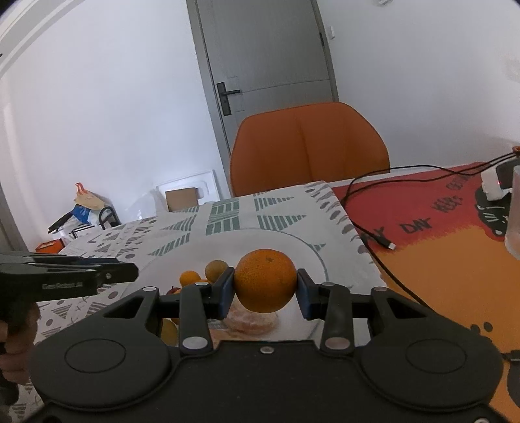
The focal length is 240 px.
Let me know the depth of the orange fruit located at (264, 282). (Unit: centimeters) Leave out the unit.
11.3
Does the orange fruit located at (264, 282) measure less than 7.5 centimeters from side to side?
yes
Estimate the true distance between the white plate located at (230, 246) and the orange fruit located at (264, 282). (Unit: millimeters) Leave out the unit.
170
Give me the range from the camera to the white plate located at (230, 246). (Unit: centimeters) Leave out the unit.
27.9
